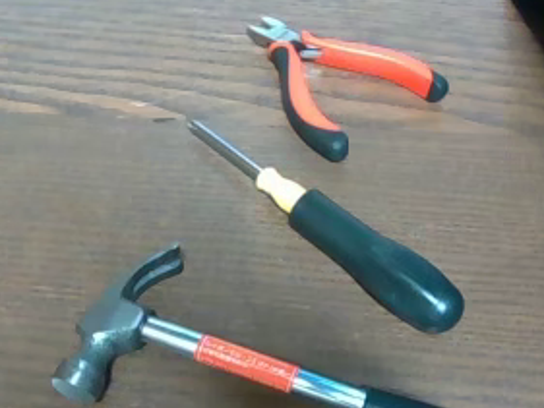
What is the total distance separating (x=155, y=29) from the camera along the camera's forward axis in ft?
1.15

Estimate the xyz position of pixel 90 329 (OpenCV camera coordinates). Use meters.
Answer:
(-0.062, 0.043, 0.211)

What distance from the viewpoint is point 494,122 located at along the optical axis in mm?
312

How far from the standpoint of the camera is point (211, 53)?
13.33 inches

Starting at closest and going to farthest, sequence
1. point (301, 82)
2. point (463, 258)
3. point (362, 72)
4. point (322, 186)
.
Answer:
point (463, 258) → point (322, 186) → point (301, 82) → point (362, 72)

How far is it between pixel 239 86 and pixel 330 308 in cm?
13.5

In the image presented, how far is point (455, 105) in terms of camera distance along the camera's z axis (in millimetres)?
320

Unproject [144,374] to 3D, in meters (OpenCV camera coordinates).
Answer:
(-0.045, 0.059, 0.214)

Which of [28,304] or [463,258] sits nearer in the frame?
[28,304]

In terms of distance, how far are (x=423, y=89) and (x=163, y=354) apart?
0.610 ft

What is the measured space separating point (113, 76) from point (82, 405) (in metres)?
0.18

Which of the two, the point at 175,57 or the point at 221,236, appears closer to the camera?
the point at 221,236

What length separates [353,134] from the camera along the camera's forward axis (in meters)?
0.30

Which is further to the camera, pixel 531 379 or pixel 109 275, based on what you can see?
pixel 109 275

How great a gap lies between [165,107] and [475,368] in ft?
0.60

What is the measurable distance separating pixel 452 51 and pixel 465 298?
0.529 ft

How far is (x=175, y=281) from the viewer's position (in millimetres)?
241

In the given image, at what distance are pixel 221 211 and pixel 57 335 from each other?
0.274ft

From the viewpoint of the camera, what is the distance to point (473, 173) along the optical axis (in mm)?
289

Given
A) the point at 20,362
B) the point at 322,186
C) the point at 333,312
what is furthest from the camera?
the point at 322,186

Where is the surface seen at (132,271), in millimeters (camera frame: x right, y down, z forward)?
(-53, 26, 236)

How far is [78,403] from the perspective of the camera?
0.676ft

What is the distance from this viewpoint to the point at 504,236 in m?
0.26
